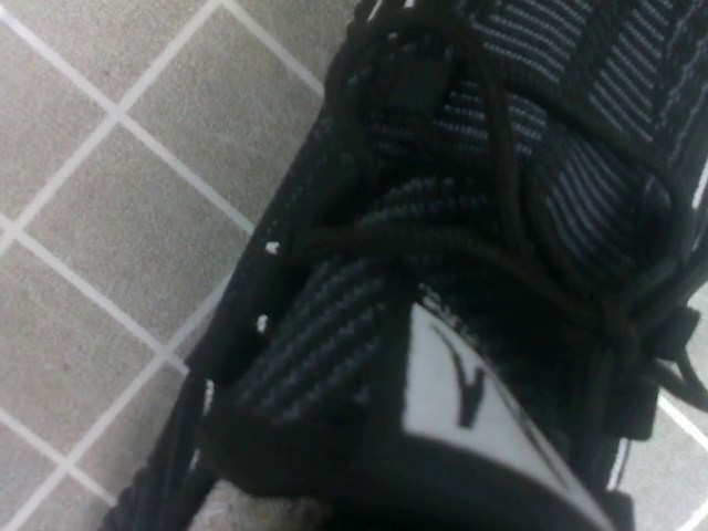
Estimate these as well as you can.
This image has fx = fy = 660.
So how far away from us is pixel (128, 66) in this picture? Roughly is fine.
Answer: approximately 17 centimetres
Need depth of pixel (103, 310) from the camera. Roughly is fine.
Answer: approximately 17 centimetres
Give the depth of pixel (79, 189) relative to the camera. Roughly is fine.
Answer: approximately 17 centimetres
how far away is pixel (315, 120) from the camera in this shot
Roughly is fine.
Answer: approximately 18 centimetres
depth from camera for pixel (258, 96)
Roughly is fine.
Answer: approximately 17 centimetres
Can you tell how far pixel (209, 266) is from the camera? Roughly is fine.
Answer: approximately 18 centimetres
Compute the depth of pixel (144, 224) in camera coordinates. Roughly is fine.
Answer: approximately 17 centimetres
